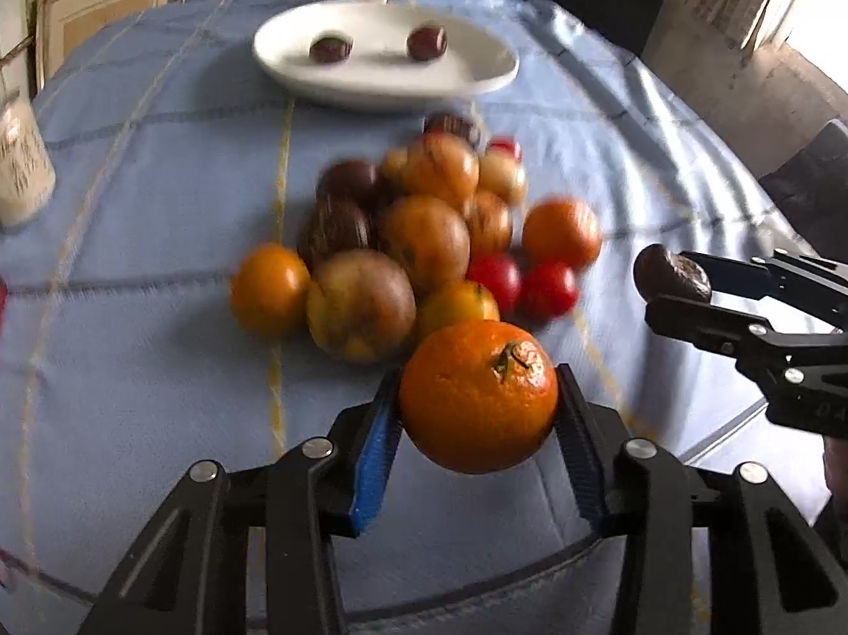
<question>is the mandarin at pixel x=478, y=391 over 2 centimetres wide</question>
<answer>Yes</answer>
